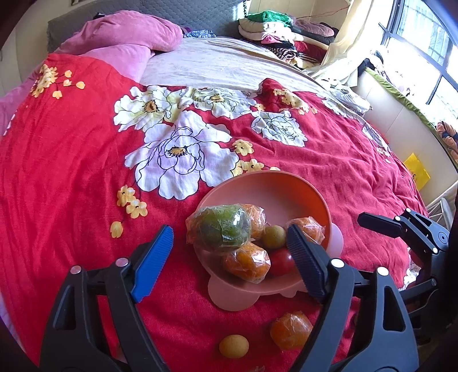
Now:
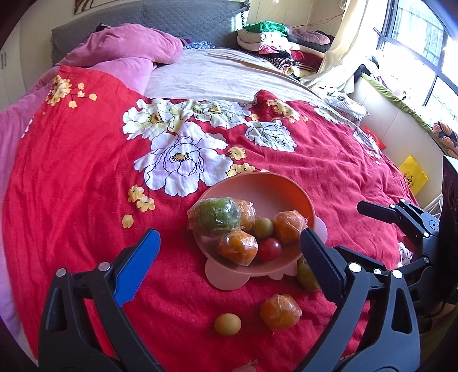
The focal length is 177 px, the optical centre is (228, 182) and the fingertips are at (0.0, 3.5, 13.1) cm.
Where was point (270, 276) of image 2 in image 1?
[282, 294]
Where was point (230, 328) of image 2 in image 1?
[237, 350]
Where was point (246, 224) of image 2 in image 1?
[256, 234]
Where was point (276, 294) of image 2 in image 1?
[288, 313]
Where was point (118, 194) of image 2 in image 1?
[106, 196]
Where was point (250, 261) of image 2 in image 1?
[261, 279]
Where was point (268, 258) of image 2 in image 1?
[280, 272]
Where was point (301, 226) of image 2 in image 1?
[318, 236]
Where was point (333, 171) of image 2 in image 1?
[346, 170]
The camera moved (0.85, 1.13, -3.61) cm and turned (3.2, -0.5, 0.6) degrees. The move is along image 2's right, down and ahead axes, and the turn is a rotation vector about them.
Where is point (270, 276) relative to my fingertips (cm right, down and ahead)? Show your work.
Same point in image 1: (282, 294)
Lens distortion: too large to triangulate
Depth ≈ 16.5 cm
Right of the camera ≈ 4.4 cm
Down from the camera ≈ 10.0 cm
Offset = (right, down, depth) - fingertips = (4.4, 10.0, 16.5) - (0.0, 3.5, 13.1) = (4.4, 6.5, 3.4) cm
Between the fingers? no
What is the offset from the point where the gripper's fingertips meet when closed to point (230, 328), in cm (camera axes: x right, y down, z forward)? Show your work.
Same point in image 1: (237, 350)
Lens distortion: too large to triangulate
Depth ≈ 12.5 cm
Right of the camera ≈ 0.2 cm
Down from the camera ≈ 13.8 cm
Offset = (right, down, depth) - fingertips = (0.2, 13.8, 12.5) - (0.0, 3.5, 13.1) = (0.2, 10.3, -0.6) cm
Between the fingers? no
